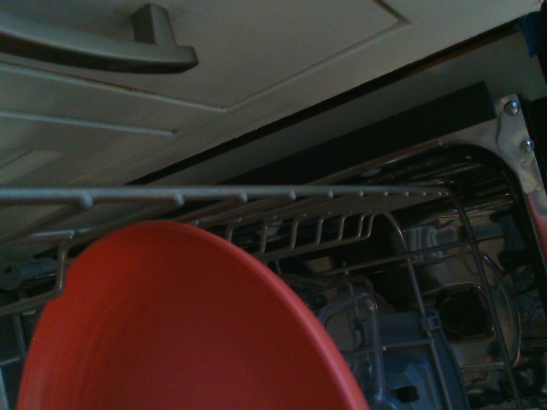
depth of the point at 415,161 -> 385 mm
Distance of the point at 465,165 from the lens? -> 376 mm
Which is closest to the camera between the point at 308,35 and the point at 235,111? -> The point at 308,35
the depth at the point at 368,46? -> 282 mm
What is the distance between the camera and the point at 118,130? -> 322 mm
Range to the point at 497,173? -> 360 mm
